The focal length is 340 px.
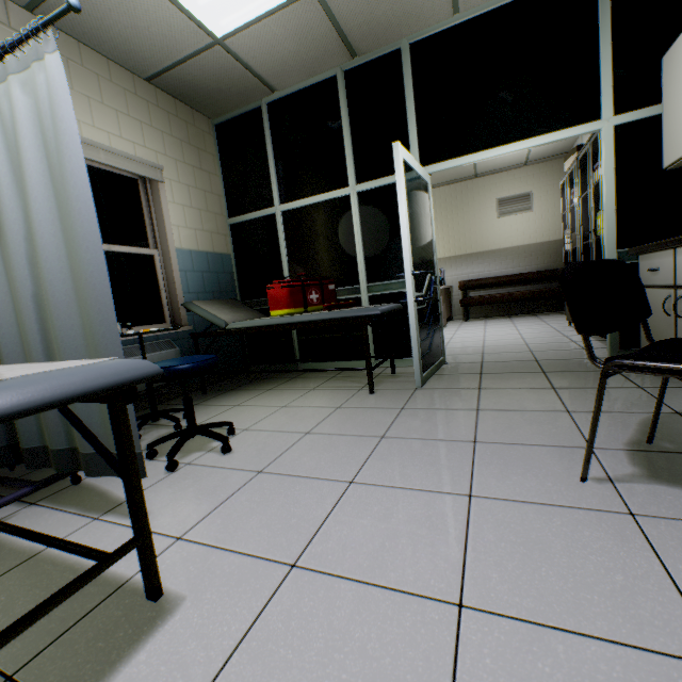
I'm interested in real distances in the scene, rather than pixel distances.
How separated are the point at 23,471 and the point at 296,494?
1883mm

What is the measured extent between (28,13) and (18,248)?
105 inches

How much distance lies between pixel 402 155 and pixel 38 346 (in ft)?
8.71

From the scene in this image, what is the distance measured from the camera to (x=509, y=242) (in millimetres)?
7957

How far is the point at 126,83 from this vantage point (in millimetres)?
3346

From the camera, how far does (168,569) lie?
1125mm

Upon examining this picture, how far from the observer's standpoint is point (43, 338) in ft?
4.89

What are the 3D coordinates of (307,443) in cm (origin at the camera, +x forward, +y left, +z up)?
(201, 20, -61)

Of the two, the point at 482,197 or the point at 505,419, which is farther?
the point at 482,197

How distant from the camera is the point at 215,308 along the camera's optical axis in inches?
143

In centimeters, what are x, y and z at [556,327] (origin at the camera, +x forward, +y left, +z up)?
(537, -340, 21)

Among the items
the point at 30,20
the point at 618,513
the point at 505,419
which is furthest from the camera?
the point at 30,20

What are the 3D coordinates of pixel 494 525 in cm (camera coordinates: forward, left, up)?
(115, -52, -62)

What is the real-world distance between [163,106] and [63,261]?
11.0 feet

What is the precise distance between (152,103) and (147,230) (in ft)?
4.38

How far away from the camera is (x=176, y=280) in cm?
371

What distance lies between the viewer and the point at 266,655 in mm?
806

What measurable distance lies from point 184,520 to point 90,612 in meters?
0.41

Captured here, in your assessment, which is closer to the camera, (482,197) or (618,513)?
(618,513)

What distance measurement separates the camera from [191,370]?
1.89 metres

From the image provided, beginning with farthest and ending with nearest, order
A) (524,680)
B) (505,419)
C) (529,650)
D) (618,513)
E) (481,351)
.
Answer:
(481,351)
(505,419)
(618,513)
(529,650)
(524,680)

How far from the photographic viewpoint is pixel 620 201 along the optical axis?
9.59ft
